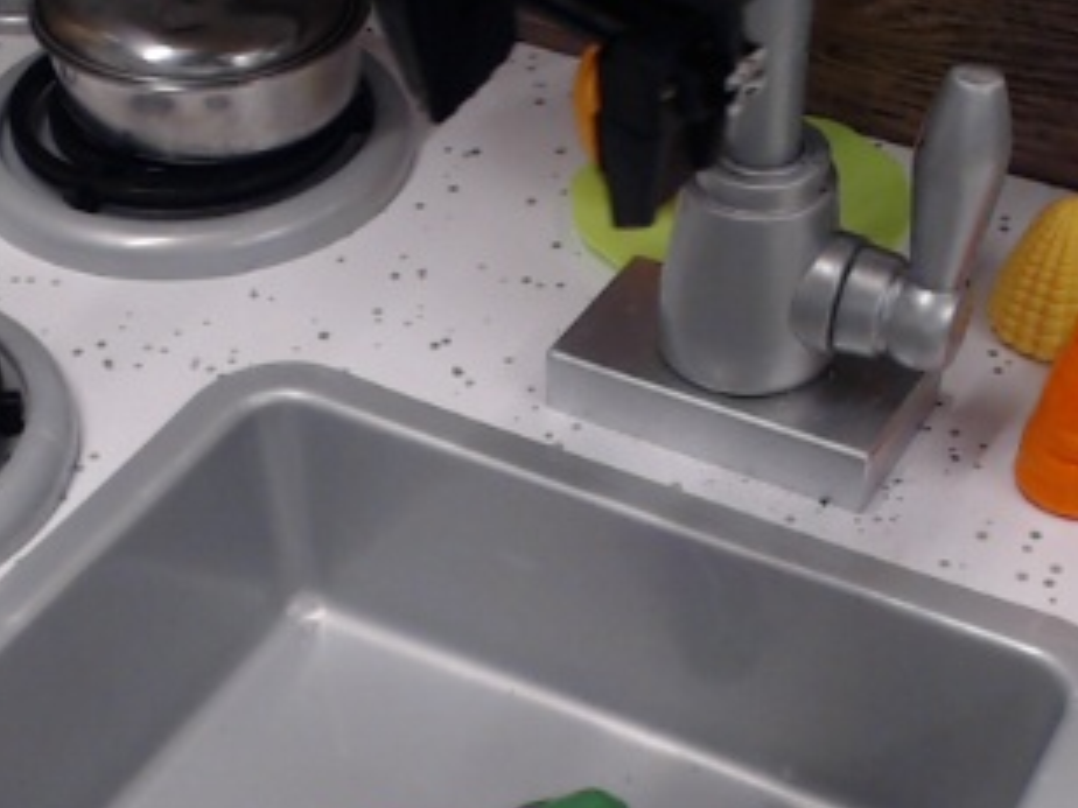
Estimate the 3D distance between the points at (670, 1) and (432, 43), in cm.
7.0
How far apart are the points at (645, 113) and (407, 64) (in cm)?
7.2
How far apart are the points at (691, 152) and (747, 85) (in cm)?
3.8
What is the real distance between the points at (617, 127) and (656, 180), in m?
0.014
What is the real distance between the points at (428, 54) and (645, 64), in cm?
7.1
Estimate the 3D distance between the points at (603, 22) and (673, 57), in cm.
2.1
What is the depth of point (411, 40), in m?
0.441
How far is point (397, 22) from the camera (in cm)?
43.9
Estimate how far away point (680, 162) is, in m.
0.435
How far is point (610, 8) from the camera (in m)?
0.403
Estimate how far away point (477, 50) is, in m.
0.459
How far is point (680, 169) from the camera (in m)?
0.436
